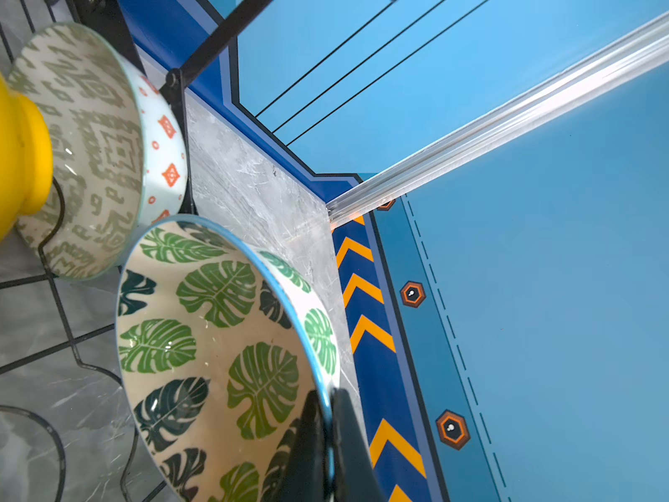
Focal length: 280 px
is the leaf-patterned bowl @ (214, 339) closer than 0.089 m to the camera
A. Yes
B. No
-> B
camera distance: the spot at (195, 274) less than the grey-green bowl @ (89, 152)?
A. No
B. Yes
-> B
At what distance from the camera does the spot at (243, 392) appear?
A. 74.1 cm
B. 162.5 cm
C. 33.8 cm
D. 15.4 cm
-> D
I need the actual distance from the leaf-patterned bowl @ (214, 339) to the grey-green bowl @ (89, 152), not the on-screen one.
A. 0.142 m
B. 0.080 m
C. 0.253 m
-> A
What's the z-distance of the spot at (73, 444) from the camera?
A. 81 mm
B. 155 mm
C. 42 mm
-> B
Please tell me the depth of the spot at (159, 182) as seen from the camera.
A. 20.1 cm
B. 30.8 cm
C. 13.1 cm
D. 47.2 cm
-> C
